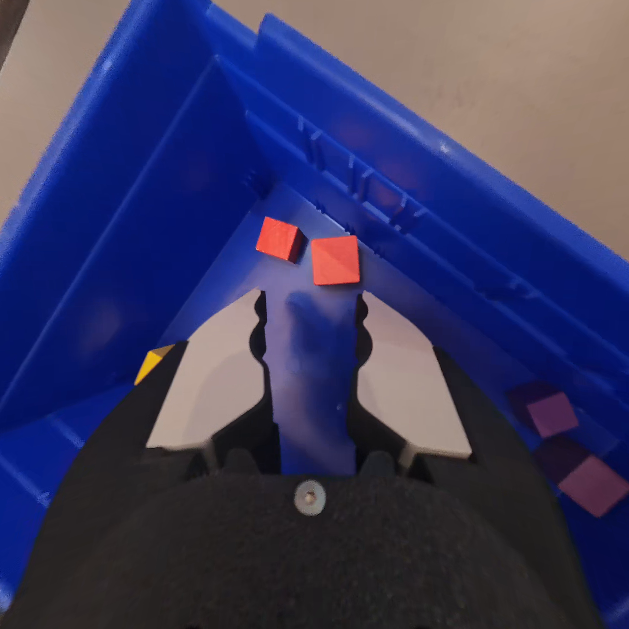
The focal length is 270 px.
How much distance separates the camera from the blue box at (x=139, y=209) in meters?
Roughly 0.115 m.
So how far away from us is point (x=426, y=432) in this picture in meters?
Roughly 0.066 m.
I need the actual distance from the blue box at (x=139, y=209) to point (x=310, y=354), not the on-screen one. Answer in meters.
Roughly 0.121 m.
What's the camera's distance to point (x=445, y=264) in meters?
Roughly 0.116 m.
